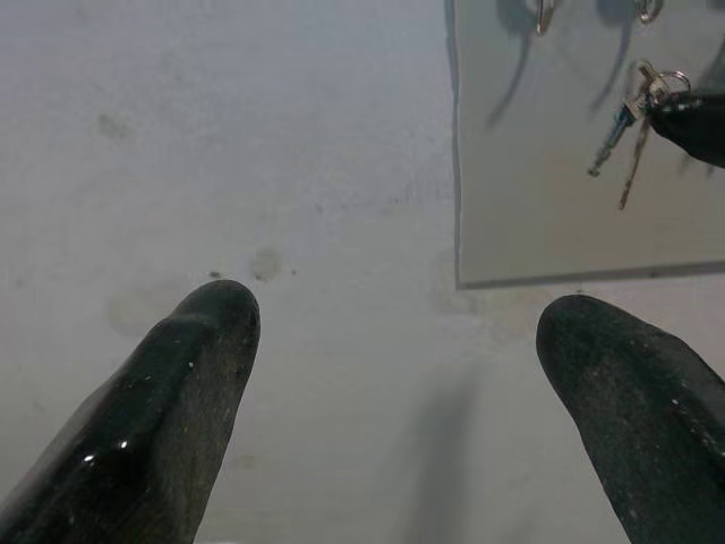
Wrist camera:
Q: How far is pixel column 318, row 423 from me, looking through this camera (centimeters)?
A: 37.8 centimetres.
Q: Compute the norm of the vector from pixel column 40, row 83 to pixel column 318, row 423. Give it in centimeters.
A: 31.3 centimetres.
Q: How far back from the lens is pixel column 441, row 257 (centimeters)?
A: 32.8 centimetres.
